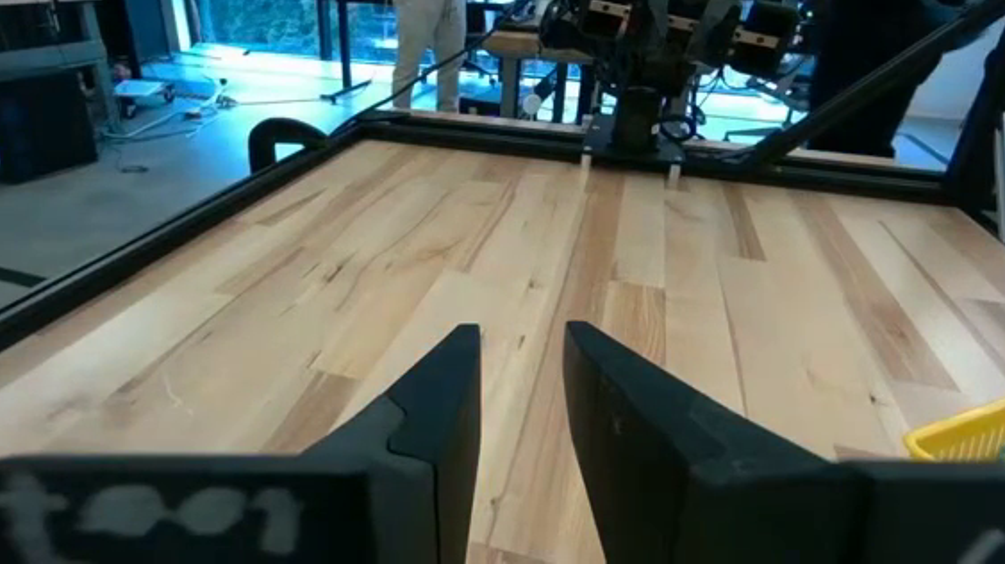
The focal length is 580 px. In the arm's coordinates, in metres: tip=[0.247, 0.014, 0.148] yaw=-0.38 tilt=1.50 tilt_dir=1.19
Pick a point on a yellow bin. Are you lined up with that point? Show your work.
Yellow bin: at (964, 438)
Where the gripper would land if lowered vertically: below the image
Gap right in the image ≈ 0.205 m
Gap up in the image ≈ 0.099 m
Image right, in the arm's axes = (cos(yaw), sin(yaw)) = (cos(-0.38), sin(-0.38)) = (0.929, -0.371)
Image up, in the arm's axes = (-sin(yaw), cos(yaw)) = (0.371, 0.929)
Move = gap right × image right + gap up × image up = 0.205 × (0.929, -0.371) + 0.099 × (0.371, 0.929) = (0.227, 0.016) m
New position = tip + move = (0.247, 0.014) + (0.227, 0.016) = (0.474, 0.030) m
Distance to move = √(0.227² + 0.016²) = 0.228 m
Lined up (within 0.02 m)? 0.228 ≥ 0.02, so no
